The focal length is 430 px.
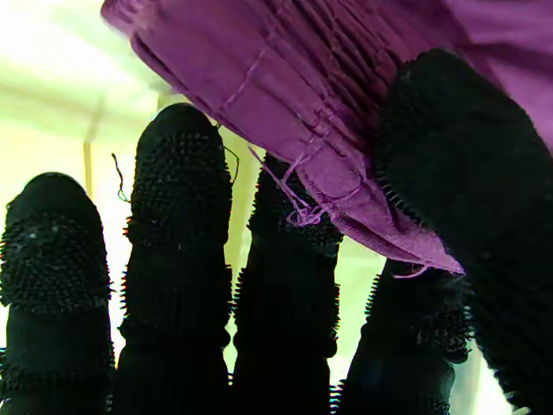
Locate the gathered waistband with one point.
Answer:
[266, 78]

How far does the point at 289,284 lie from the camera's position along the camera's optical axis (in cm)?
10.6

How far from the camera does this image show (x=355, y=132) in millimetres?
98

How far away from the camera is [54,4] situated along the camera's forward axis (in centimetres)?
20.9

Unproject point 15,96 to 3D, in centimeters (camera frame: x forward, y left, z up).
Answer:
(37.3, 23.0, 9.8)

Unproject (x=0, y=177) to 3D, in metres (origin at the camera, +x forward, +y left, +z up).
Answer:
(0.522, 0.343, 0.037)

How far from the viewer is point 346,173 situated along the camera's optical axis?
9.9 cm

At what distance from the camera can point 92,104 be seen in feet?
1.245

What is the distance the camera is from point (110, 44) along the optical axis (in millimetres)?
250

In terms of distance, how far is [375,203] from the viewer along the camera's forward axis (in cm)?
10.2

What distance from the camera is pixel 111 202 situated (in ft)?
2.044
